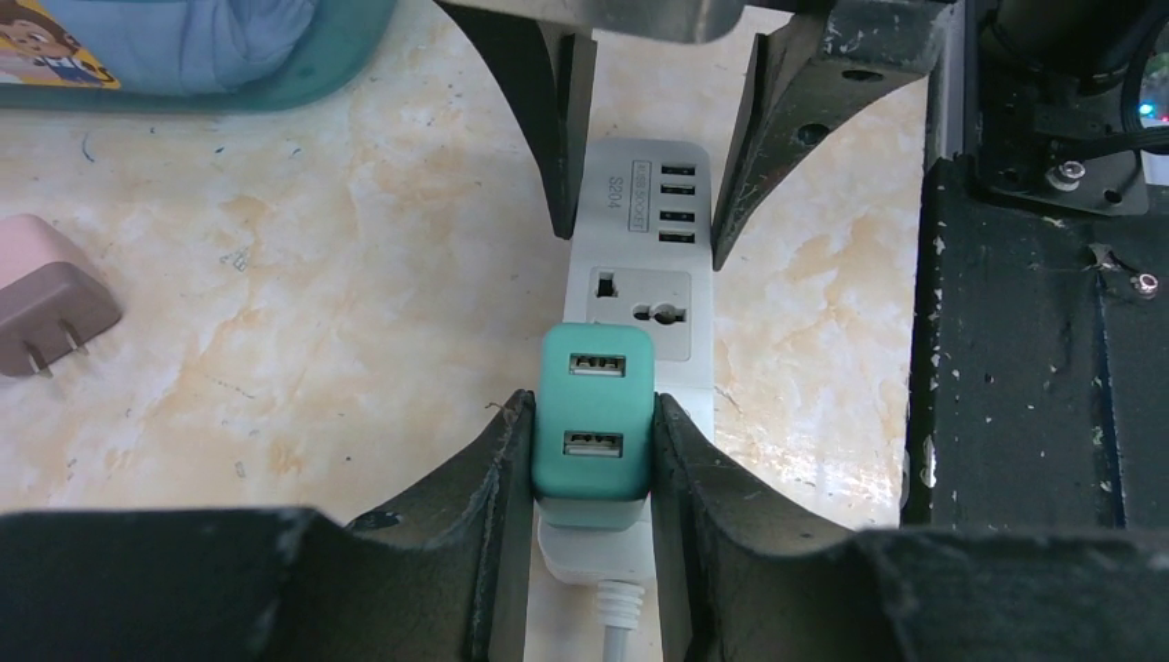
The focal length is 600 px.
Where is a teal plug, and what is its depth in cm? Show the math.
Position in the image: (594, 399)
Edge pixels: (535, 422), (649, 429)
Size in the image = sqrt((649 - 535)^2 + (429 - 422)^2) = 114 px
Physical size ≈ 2.4 cm
Depth = focal length * physical size / size in the image = 600 * 2.4 / 114 = 12.6 cm
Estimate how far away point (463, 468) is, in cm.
9.7
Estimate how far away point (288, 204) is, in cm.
25.2
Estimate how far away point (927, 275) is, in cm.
24.4
